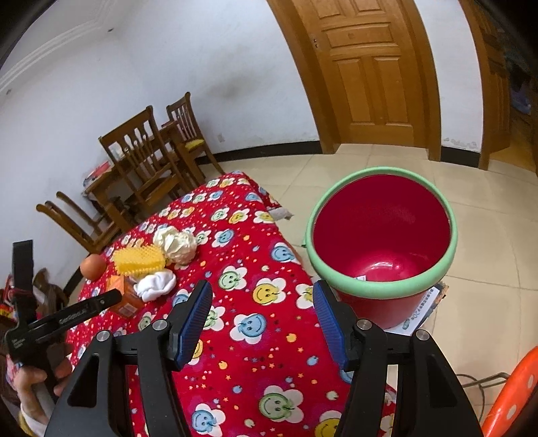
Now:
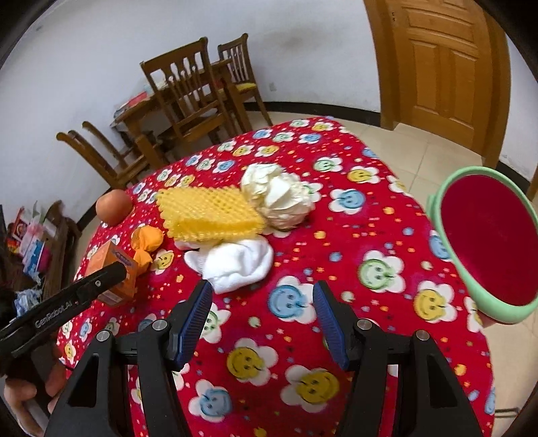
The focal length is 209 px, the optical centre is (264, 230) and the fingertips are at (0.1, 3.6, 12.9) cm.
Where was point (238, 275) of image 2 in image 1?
[152, 290]
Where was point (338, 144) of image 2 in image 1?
[231, 196]
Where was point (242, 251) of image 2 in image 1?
[154, 277]
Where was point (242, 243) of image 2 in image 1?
[156, 274]
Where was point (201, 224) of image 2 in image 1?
[132, 266]
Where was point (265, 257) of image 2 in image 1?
[170, 281]
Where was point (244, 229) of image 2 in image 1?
[154, 266]
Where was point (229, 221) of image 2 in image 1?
[146, 262]
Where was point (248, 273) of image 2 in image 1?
[159, 289]
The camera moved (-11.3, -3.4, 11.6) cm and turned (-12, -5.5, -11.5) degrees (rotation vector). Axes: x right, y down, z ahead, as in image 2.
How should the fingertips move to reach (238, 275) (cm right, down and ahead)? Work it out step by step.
In image 1: (152, 290)
Lens distortion: too large to triangulate
Estimated depth: about 14.3 cm
Right of the camera = (x - centre x) * depth / focal length = (238 - 264) * 14.3 / 209 = -1.8 cm
Down from the camera = (y - centre y) * depth / focal length = (275 - 230) * 14.3 / 209 = 3.1 cm
From the fingertips = (right, down, depth) - fingertips = (-1.8, 3.1, 14.3) - (0.1, 3.6, 12.9) = (-1.9, -0.5, 1.4) cm
Between the fingers? maybe
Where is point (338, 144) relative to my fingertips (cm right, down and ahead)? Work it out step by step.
In image 1: (231, 196)
Lens distortion: too large to triangulate
Estimated depth: about 27.6 cm
Right of the camera: about 10.9 cm
Down from the camera: about -12.6 cm
From the fingertips = (right, down, depth) - fingertips = (10.9, -12.6, 27.6) - (0.1, 3.6, 12.9) = (10.8, -16.2, 14.7) cm
Between the fingers? no
